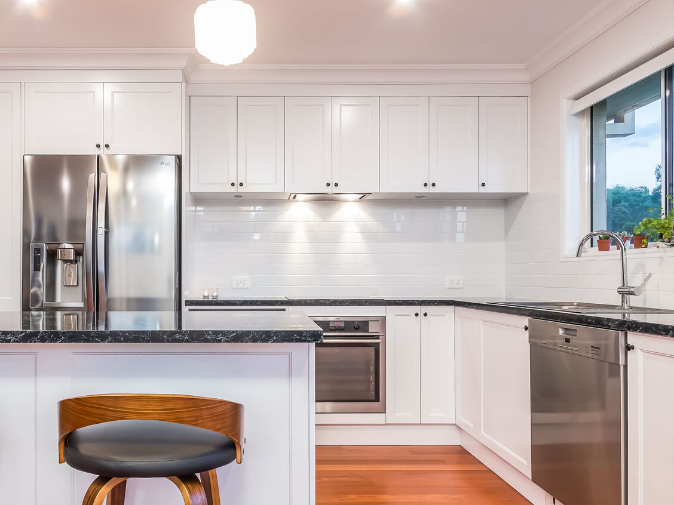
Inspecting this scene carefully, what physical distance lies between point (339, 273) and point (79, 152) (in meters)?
2.04

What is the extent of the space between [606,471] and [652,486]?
8.2 inches

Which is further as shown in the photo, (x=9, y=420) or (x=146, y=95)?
(x=146, y=95)

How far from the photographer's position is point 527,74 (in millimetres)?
4033

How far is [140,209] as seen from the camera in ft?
10.8

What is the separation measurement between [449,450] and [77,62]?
11.2 feet

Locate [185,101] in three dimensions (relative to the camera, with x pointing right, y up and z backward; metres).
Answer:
(-1.02, 1.01, -3.60)

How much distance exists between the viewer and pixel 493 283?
4.37 meters

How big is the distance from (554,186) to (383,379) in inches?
64.6

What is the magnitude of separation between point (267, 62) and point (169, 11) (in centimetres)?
87

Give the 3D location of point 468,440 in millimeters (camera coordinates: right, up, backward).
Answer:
(812, -1186, -3537)

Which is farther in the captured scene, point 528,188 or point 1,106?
point 528,188

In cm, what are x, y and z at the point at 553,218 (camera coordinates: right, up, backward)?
(135, 21, -372)

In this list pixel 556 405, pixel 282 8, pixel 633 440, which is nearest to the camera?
pixel 633 440

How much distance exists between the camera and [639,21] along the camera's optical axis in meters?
2.99

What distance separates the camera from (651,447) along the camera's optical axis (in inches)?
73.7

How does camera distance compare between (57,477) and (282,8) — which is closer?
(57,477)

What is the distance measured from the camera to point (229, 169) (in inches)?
148

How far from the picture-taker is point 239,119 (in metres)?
3.79

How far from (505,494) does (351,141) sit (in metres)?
2.38

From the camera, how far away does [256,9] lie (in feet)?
9.66

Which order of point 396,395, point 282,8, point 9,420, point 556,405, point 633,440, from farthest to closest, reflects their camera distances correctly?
1. point 396,395
2. point 282,8
3. point 556,405
4. point 633,440
5. point 9,420

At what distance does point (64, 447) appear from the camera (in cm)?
125
